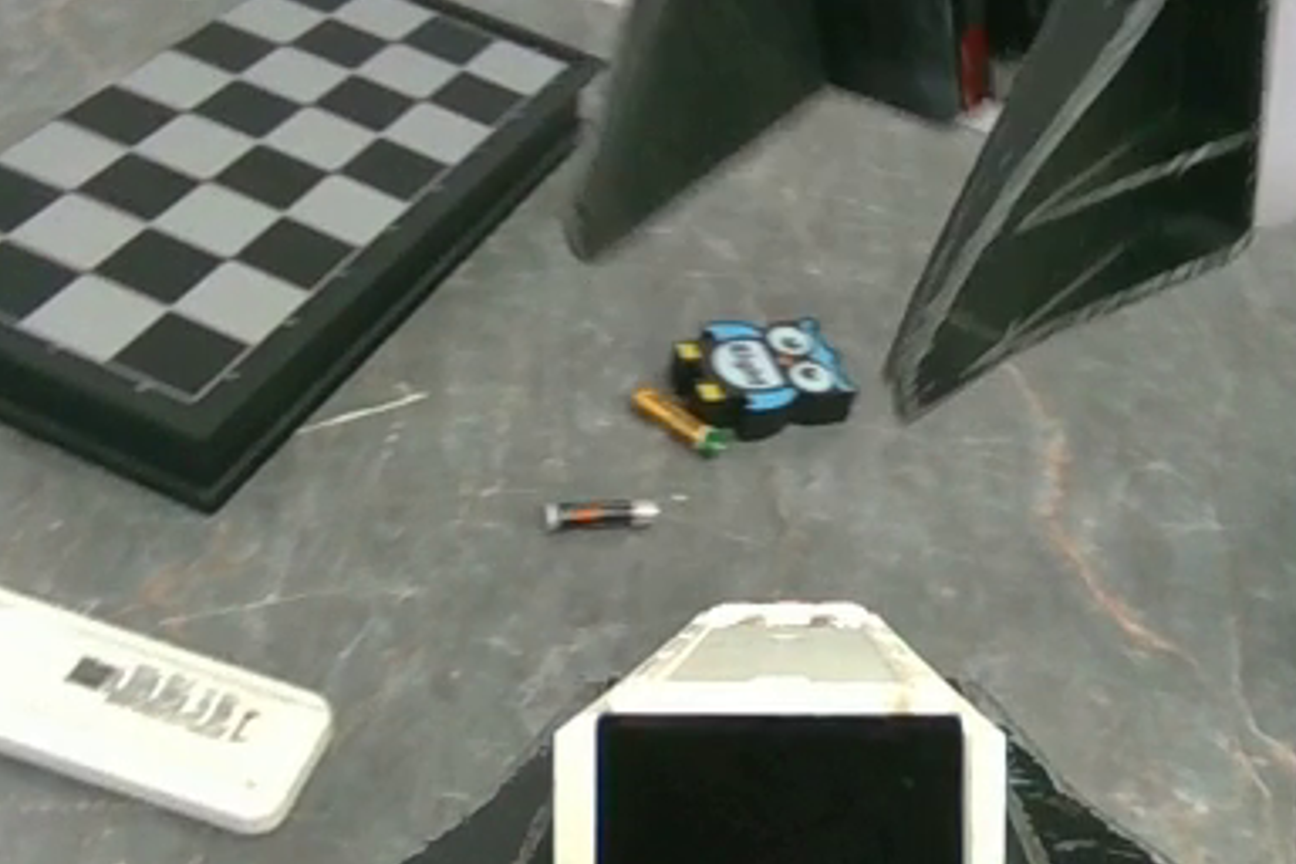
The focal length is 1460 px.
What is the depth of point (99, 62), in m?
0.68
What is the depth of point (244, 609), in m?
0.49
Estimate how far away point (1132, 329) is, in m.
0.72
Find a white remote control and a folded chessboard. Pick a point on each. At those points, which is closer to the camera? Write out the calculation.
White remote control: at (99, 703), depth ~ 43.2 cm
Folded chessboard: at (210, 237), depth ~ 56.0 cm
Comparison: 43.2 < 56.0
Closer: white remote control
